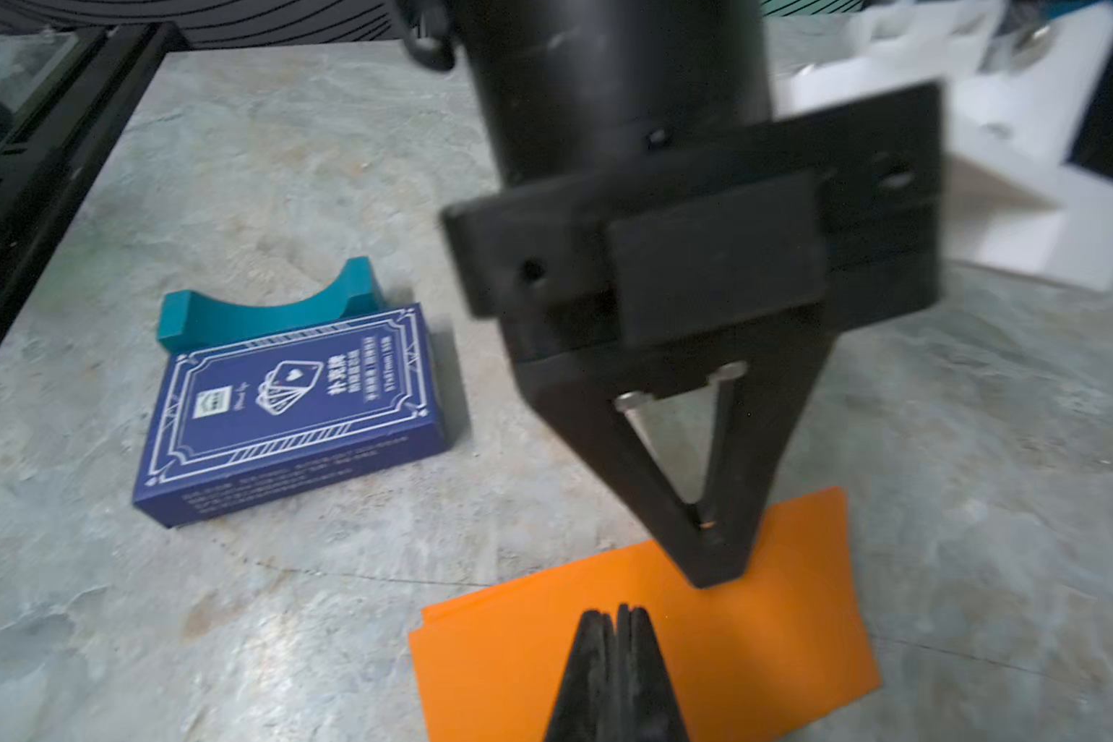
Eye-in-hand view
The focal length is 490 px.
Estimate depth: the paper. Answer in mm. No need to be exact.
135 mm
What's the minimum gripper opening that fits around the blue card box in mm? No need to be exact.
62 mm
